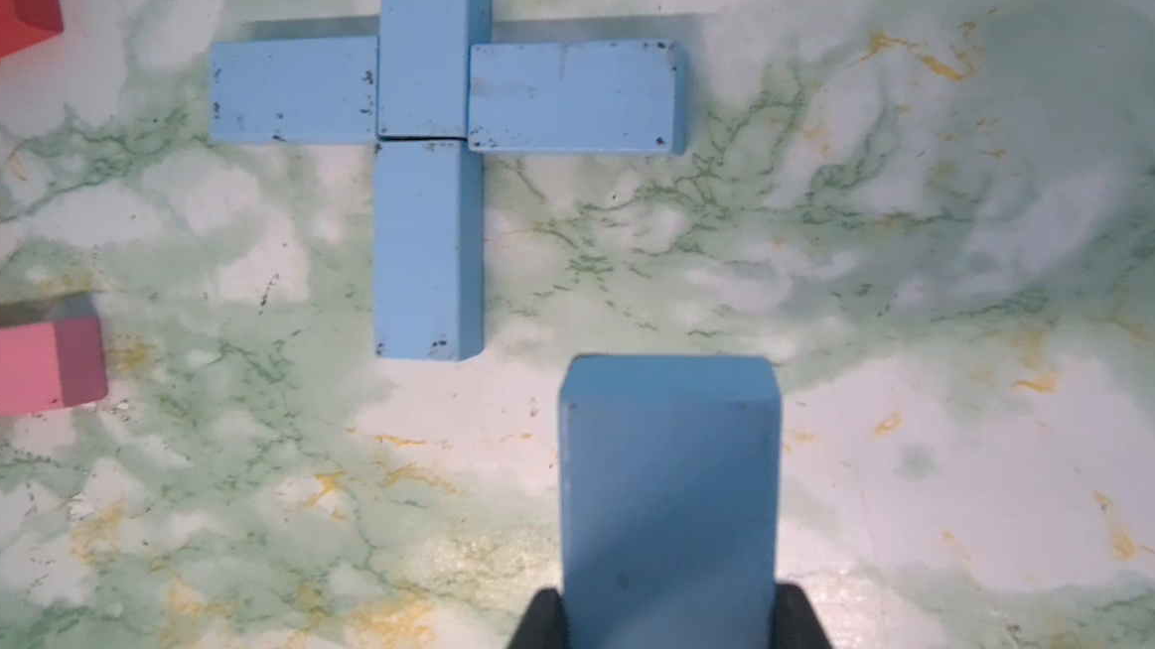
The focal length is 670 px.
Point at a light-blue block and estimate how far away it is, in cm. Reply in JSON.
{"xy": [667, 423], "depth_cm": 8.0}
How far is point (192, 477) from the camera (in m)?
0.23
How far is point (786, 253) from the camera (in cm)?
18.5
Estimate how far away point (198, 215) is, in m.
0.23
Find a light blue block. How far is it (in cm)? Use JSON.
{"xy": [290, 92], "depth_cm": 20.2}
